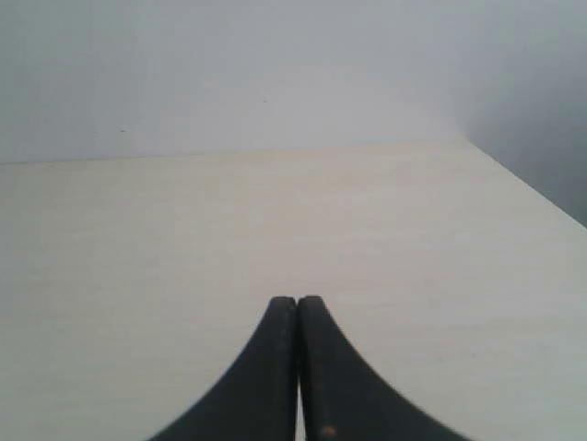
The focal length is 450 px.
Where in the image do you see the wall, and how far from the camera (in inches)? Write "none" for anything that's not in the picture.
=> (229, 74), 25.1 inches
